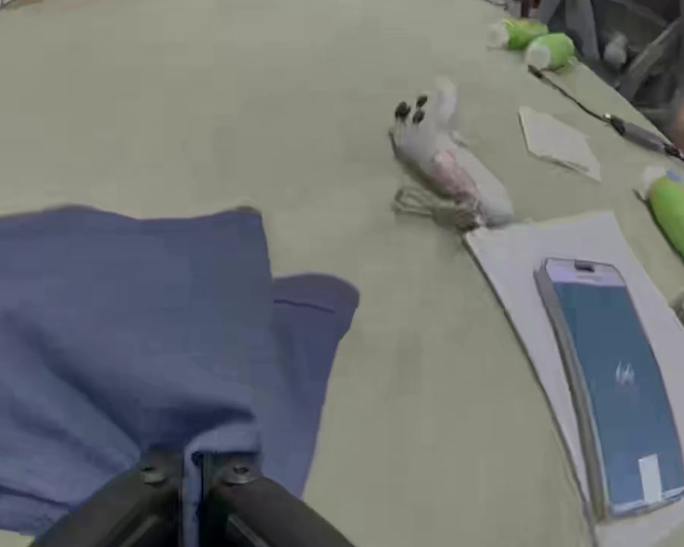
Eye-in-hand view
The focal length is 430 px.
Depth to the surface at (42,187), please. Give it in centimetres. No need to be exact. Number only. 25
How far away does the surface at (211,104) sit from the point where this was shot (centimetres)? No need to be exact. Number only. 35
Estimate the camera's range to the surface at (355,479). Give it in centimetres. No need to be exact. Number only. 17
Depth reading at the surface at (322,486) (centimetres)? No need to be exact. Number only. 17
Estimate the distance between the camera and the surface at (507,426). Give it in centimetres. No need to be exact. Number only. 20
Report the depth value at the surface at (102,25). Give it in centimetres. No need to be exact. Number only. 52
